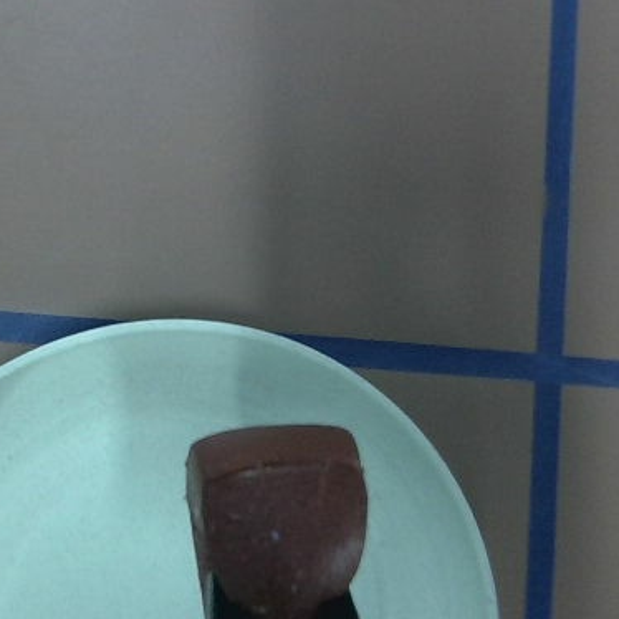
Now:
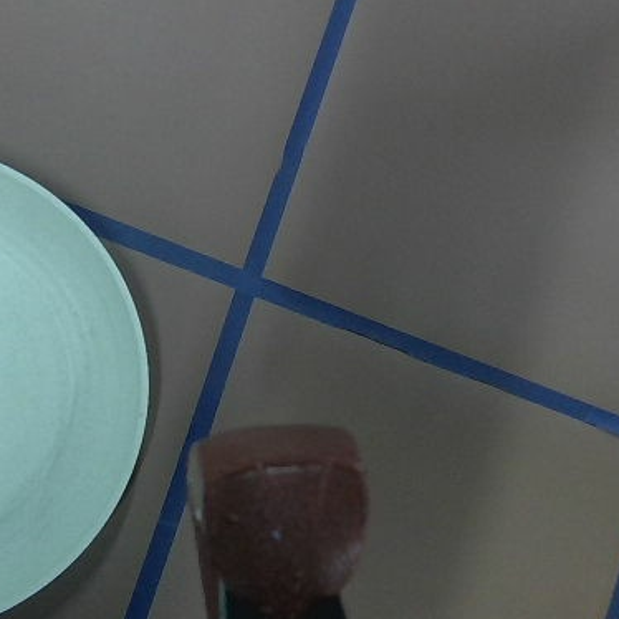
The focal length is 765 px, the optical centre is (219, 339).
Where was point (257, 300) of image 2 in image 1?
[565, 387]
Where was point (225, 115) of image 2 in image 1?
[459, 158]
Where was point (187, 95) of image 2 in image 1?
[405, 148]
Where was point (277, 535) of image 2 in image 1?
moved
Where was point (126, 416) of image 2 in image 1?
[463, 601]
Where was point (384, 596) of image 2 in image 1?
out of view
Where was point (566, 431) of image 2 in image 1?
out of view
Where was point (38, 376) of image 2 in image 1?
hidden
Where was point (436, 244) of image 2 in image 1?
out of view
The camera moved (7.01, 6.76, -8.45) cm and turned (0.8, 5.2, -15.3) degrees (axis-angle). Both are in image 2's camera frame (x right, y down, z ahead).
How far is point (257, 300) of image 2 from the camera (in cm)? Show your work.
Same point in image 1: (565, 387)
Lens distortion: small
With the camera's turn undone = (565, 387) rotated by (-0.8, -5.2, 15.3) degrees = (461, 473)
Disparity in x = 461 - 257 = 204 px
Pixels from centre = 461 - 219 = 242 px
Depth = (focal length * move right - pixels from centre * move ahead) / disparity = (765 * 7.01 - 242 * (-8.45)) / 204 = (5362.65 - (-2044.9)) / 204 = 7407.55 / 204 = 36.3 cm
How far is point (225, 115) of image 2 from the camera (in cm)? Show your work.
Same point in image 1: (459, 158)
Lens distortion: small
With the camera's turn undone = (459, 158) rotated by (-0.8, -5.2, 15.3) degrees = (421, 232)
Disparity in x = 421 - 225 = 196 px
Pixels from centre = 421 - 219 = 202 px
Depth = (focal length * move right - pixels from centre * move ahead) / disparity = (765 * 7.01 - 202 * (-8.45)) / 196 = (5362.65 - (-1706.9)) / 196 = 7069.55 / 196 = 36.1 cm
